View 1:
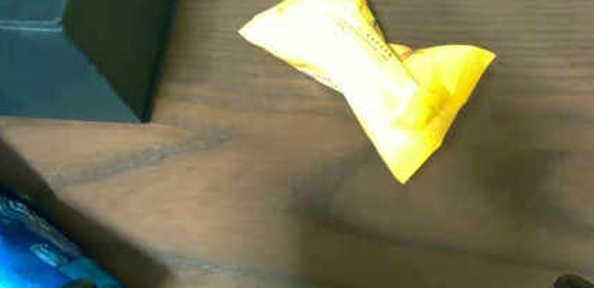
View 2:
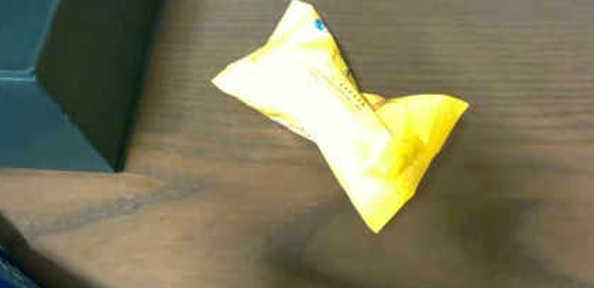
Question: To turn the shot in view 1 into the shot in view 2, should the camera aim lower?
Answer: no

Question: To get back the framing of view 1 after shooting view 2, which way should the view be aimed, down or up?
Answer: down

